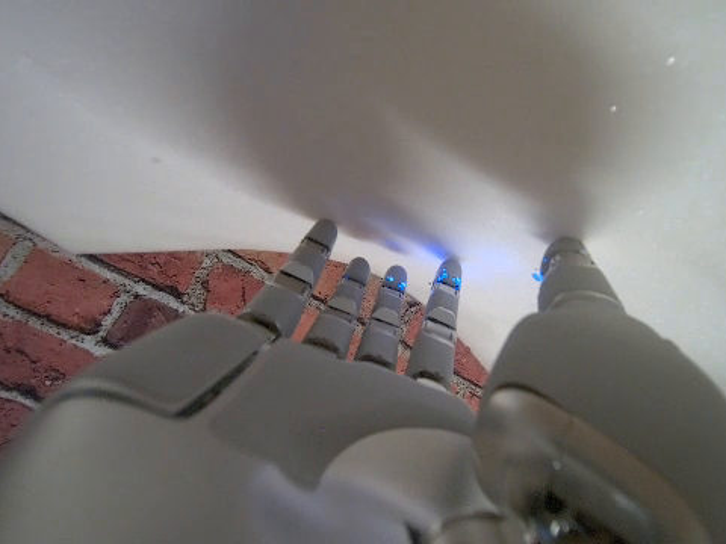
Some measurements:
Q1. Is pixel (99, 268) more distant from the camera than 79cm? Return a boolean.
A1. False

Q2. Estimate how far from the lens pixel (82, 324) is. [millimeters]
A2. 397

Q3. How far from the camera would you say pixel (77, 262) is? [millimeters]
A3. 398

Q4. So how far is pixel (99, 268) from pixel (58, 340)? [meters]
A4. 0.078

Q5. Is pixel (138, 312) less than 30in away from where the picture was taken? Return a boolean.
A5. True

